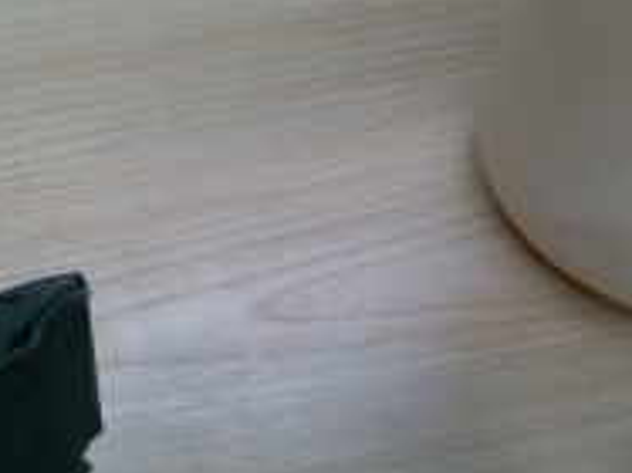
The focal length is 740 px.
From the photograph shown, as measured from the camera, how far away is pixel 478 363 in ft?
0.446

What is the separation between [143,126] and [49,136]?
21 mm

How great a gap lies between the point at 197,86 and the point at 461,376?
93 millimetres

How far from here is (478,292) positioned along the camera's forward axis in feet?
0.475

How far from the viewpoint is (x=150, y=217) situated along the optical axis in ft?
0.509

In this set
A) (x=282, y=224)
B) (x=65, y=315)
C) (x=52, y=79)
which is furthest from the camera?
(x=52, y=79)

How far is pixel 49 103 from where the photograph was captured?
174mm

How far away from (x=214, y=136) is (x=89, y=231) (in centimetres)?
3.5

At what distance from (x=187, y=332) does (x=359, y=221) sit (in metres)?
0.043

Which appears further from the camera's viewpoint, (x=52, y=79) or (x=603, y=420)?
(x=52, y=79)

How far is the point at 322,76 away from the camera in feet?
0.588

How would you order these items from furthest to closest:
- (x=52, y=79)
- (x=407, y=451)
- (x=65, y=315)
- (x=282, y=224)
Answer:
(x=52, y=79)
(x=282, y=224)
(x=407, y=451)
(x=65, y=315)

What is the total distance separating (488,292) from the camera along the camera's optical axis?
0.145 m

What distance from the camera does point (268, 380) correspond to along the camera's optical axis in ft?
0.440

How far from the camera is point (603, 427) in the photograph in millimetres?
129

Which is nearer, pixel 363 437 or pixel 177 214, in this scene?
pixel 363 437

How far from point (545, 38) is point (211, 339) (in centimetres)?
8.0

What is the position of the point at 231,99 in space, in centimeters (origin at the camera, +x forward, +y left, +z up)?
(17.5, 2.0, 3.2)

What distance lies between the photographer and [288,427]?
0.129 m

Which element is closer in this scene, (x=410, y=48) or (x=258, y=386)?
(x=258, y=386)

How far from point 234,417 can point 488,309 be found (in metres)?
0.053

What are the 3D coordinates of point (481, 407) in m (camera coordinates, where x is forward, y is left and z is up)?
(0.131, -0.030, -0.031)

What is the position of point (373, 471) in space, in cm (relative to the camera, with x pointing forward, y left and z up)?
(12.5, -1.0, -4.0)
